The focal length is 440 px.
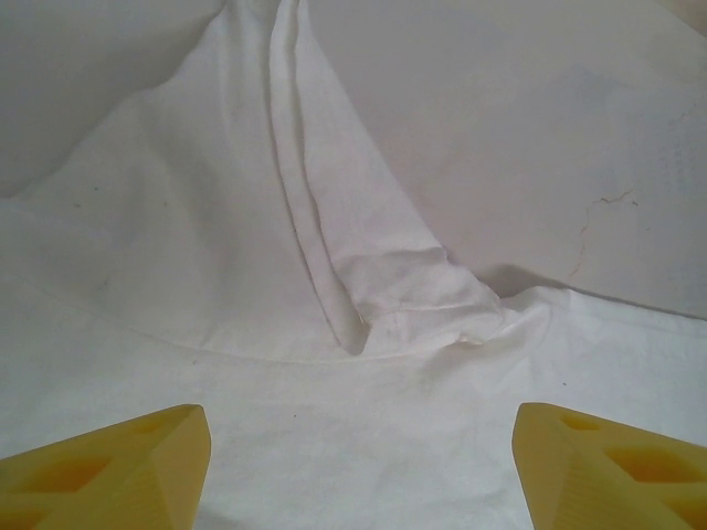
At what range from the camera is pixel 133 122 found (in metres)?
0.161

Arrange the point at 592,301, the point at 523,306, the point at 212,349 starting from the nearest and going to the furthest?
1. the point at 212,349
2. the point at 523,306
3. the point at 592,301

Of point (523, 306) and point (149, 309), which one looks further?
point (523, 306)

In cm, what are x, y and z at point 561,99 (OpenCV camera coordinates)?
(14.8, -11.8, 30.8)

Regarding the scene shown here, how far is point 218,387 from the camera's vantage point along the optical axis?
16.0 centimetres

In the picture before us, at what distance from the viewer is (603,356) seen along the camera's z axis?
0.283m

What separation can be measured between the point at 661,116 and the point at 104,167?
445 millimetres

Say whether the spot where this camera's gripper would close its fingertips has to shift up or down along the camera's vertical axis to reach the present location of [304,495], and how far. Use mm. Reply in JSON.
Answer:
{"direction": "down", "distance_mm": 56}

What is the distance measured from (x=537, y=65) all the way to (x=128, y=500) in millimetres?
335

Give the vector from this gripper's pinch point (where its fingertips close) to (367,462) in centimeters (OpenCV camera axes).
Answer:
(0.4, 5.0, 9.2)

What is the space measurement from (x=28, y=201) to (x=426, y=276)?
0.165 meters

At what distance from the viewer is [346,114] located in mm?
211

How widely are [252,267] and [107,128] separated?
0.073 m

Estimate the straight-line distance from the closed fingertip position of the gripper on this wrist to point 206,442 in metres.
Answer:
0.034

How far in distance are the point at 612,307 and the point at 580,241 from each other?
0.172 ft

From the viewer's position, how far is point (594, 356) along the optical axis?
0.914 feet

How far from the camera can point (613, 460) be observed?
0.069 m

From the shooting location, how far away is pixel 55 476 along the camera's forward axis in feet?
0.227

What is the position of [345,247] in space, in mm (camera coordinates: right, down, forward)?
(-4, -8, 198)

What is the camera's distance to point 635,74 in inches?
14.75

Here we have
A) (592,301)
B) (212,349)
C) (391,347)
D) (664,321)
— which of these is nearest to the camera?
(212,349)

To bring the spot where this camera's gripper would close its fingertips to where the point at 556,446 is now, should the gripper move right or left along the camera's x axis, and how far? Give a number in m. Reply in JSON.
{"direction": "right", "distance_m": 0.034}

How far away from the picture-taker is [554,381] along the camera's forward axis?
25.4 centimetres

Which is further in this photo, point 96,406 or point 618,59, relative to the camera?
point 618,59

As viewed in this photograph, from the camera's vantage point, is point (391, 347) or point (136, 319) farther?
point (391, 347)

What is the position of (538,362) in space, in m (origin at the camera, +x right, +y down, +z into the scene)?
(0.107, 0.057, 0.250)

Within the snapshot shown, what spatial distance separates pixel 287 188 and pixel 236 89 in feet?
0.153
